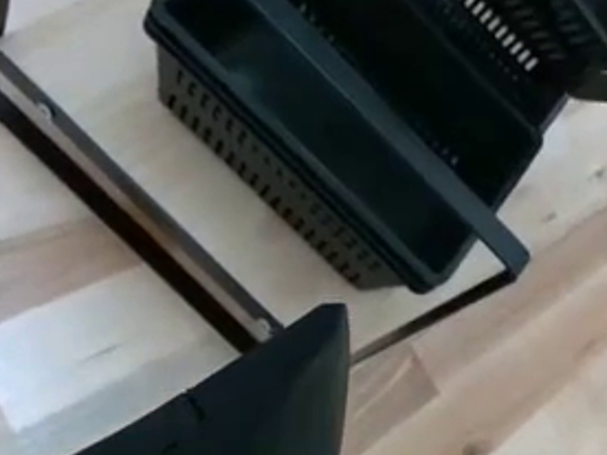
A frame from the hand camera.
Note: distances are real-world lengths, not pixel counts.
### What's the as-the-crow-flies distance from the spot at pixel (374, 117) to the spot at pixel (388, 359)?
20.6 cm.

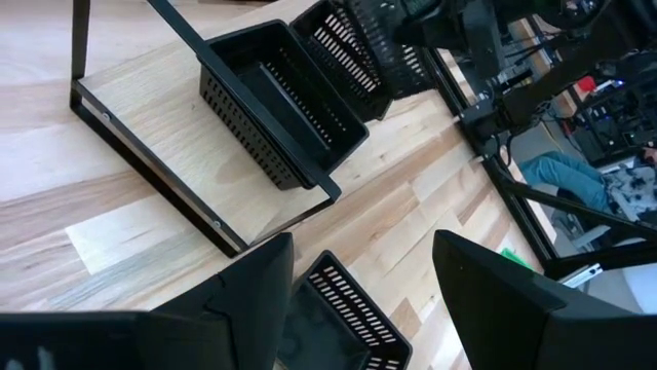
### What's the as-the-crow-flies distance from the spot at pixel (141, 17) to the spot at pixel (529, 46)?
197.6 cm.

